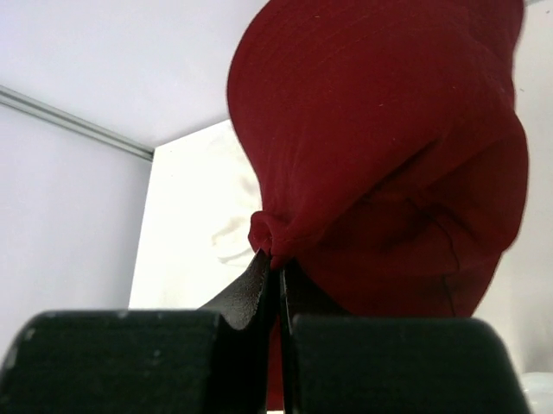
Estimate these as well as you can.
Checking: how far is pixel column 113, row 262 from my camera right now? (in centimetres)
86.2 cm
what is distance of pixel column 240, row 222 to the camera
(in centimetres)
31.7 cm
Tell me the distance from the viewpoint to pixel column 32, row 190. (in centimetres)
73.3 cm
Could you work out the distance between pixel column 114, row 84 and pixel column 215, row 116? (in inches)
8.4 in
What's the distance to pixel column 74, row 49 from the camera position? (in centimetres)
57.8 cm
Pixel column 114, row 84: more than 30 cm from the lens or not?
yes
